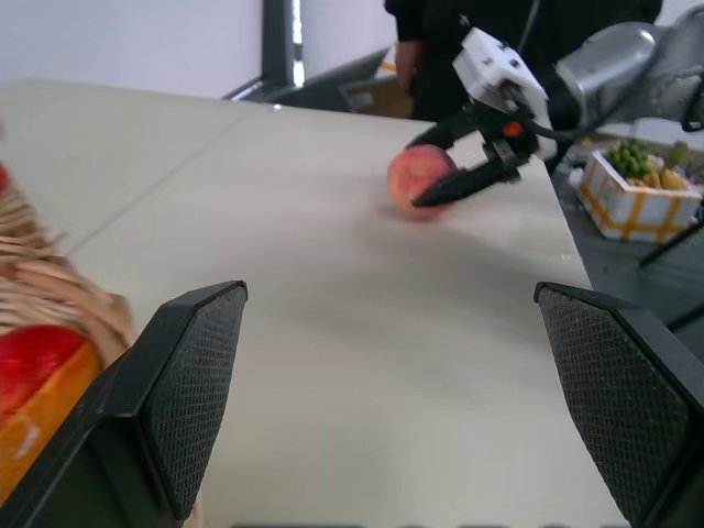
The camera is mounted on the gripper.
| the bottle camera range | not visible |
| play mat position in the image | not in this picture |
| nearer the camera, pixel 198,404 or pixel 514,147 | pixel 198,404 |
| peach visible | true |
